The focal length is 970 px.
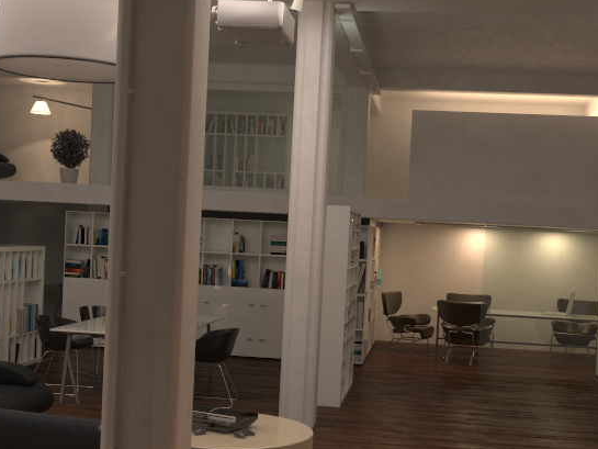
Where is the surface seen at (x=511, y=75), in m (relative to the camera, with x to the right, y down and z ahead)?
(3.78, -2.64, 17.35)

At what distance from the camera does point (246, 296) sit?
688 inches

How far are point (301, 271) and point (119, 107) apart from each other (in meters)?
6.38

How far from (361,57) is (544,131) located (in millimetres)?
4996

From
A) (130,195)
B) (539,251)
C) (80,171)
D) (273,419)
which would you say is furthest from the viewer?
(80,171)

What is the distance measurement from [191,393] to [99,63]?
3.76 meters

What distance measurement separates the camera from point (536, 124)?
58.5 feet

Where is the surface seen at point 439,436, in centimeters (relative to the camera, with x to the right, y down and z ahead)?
(166, 250, 1135)

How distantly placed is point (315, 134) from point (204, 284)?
22.7 ft

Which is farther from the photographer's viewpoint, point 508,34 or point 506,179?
point 506,179

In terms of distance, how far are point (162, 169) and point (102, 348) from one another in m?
13.4

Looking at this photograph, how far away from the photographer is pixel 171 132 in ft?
16.7

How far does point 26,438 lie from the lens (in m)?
5.86

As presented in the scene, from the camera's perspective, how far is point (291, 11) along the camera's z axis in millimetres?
13503

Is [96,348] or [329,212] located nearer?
[329,212]

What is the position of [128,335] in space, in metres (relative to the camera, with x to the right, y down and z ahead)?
(-0.89, 0.58, 5.12)

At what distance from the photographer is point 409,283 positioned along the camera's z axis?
846 inches

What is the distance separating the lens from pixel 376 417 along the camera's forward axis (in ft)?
40.5

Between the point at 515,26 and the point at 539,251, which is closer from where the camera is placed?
the point at 515,26

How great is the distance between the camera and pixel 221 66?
59.3ft

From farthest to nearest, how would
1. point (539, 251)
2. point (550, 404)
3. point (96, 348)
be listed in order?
point (96, 348) > point (539, 251) > point (550, 404)

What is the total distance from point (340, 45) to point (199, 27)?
29.4 feet

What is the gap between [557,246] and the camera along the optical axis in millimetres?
16719
